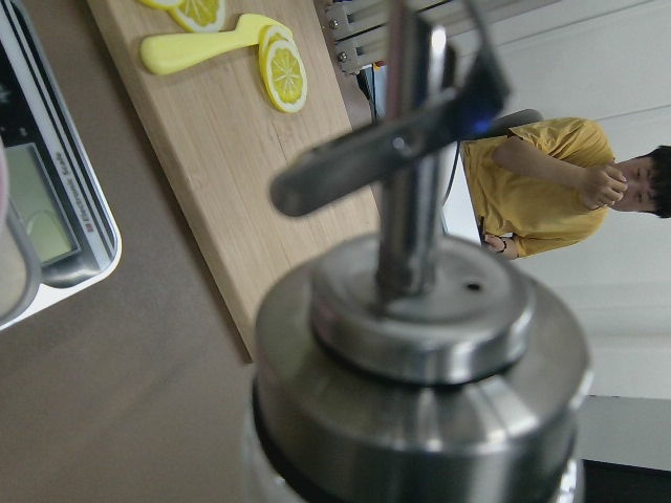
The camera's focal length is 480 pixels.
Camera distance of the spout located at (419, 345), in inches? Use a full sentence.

In this image, the depth of the spout located at (419, 345) is roughly 4.7 in.

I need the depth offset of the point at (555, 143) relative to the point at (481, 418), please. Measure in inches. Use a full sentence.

Along the optical axis, the point at (555, 143) is offset behind the point at (481, 418) by 59.4 in.

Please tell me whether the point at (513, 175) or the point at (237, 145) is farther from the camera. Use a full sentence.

In terms of distance to the camera, between the point at (513, 175) and the point at (237, 145) the larger belongs to the point at (513, 175).

